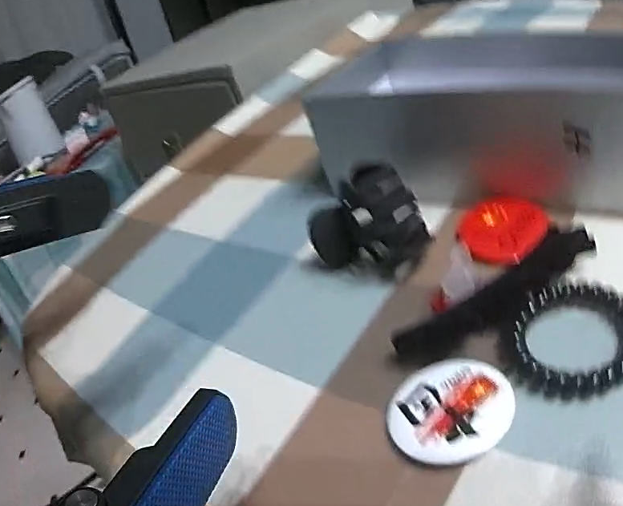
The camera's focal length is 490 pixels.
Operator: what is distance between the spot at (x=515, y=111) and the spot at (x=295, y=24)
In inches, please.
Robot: The distance is about 18.1 in.
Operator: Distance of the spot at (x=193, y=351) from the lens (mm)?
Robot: I'd say 228 mm.
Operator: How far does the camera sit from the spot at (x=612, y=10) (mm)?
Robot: Looks like 451 mm.
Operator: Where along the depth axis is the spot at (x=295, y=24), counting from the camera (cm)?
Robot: The spot at (x=295, y=24) sits about 57.7 cm away.
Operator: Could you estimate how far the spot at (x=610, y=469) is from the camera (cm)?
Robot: Estimated at 11.6 cm.
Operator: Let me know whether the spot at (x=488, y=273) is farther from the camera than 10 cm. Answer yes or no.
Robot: yes
